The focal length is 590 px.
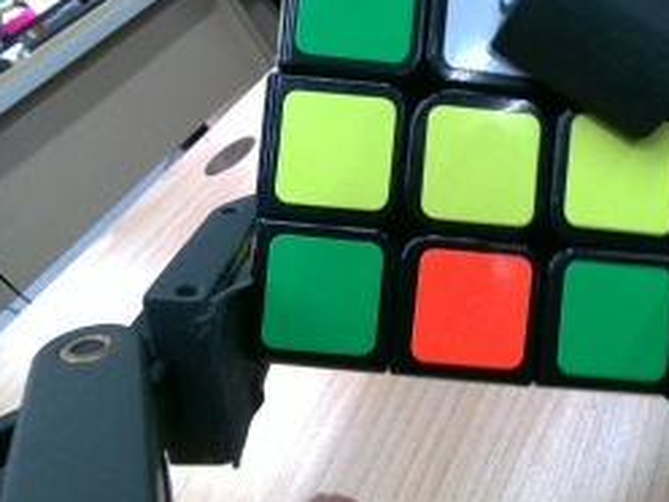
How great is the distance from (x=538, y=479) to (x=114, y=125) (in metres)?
1.649

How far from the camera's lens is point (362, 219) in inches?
3.08

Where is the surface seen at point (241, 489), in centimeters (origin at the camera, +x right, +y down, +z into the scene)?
(-3.3, 8.6, 21.9)

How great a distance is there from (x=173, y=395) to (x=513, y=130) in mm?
55

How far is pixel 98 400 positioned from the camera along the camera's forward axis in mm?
65

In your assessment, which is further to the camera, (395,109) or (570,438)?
(570,438)

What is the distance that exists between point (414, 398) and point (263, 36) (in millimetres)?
1881

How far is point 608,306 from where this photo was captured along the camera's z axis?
7.5 centimetres

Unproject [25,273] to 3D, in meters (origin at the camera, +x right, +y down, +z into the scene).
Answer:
(-0.744, 0.054, 1.497)

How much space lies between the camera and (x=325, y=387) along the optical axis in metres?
0.233

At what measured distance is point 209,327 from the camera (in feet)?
0.243

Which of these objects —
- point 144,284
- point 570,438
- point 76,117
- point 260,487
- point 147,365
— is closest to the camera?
point 147,365

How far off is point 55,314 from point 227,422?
392 mm

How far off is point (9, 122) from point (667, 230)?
1624 millimetres

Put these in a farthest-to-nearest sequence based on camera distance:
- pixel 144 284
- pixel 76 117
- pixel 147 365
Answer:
pixel 76 117 > pixel 144 284 > pixel 147 365

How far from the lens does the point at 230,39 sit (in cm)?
185.5

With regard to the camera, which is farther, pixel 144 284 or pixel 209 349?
pixel 144 284

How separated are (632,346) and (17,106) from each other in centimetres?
163.4

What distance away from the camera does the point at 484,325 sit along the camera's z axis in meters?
0.077

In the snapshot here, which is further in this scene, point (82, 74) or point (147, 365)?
point (82, 74)

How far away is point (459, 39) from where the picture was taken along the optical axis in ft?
0.245

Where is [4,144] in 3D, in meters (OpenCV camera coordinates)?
(-0.775, -0.254, 1.446)

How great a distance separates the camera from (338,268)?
0.078 m
